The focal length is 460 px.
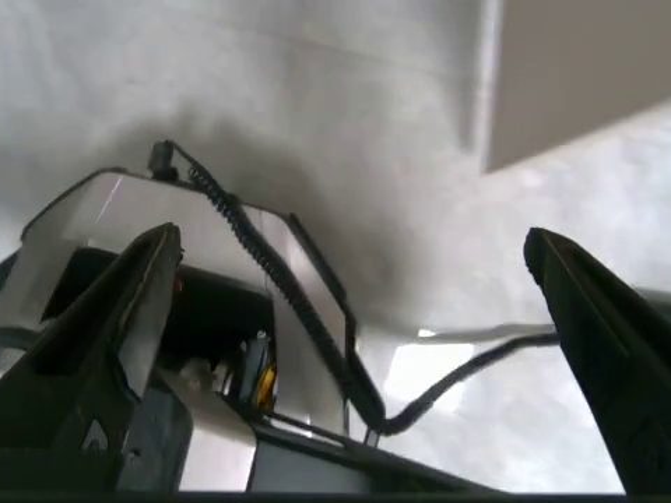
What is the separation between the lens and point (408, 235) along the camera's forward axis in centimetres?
74.9

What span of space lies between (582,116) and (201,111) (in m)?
0.590

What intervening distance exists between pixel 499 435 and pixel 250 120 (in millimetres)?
666

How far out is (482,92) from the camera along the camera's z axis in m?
0.726

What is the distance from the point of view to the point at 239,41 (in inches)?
30.47

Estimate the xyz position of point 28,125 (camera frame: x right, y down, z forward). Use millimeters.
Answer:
(-575, -238, 832)

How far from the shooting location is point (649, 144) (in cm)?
69.9

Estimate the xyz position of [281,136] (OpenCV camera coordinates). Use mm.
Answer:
(-91, -196, 770)

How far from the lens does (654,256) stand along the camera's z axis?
2.312 ft

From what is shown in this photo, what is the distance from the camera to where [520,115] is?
0.634m

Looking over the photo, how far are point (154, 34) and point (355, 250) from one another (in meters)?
0.522

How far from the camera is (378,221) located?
2.475 feet

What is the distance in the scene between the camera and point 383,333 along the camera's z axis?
0.763 meters

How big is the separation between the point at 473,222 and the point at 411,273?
4.98 inches

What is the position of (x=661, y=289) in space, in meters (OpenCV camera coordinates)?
(0.500, 0.059, 0.706)

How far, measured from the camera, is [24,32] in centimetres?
79.1

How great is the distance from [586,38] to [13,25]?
89.3cm

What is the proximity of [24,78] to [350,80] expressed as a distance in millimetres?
596
